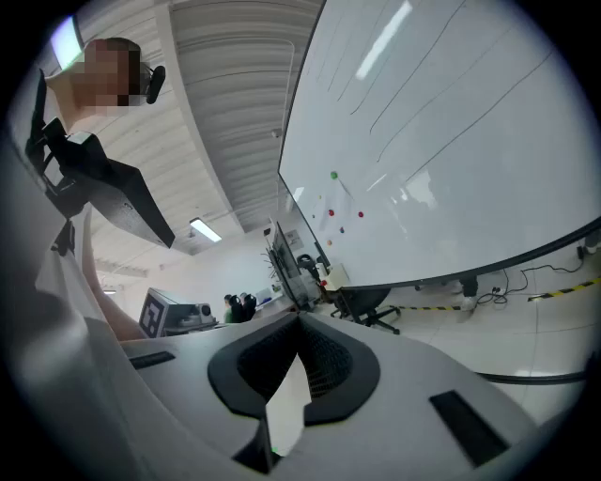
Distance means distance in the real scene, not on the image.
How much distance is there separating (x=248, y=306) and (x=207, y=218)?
2231 millimetres

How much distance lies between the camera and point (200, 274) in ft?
11.710

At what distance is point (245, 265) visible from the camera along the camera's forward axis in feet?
12.592

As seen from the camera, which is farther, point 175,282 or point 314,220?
point 175,282

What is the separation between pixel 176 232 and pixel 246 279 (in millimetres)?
2163

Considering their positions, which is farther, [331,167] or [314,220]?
[314,220]

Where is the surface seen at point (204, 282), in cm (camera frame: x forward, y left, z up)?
(351.2, 276.2, -117.0)

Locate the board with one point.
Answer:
[451, 170]

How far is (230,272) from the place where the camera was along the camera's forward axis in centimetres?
371.0

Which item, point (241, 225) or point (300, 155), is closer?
point (300, 155)

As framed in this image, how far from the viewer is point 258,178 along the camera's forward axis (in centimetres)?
272.2

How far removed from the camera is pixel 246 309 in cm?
266.1

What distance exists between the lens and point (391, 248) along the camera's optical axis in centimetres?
44.7

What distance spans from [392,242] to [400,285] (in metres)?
0.171

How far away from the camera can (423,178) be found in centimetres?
27.4

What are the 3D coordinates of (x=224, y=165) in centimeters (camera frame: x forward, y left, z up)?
(200.8, 125.1, 124.6)

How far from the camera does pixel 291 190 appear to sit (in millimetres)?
955

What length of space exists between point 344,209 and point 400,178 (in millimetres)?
279
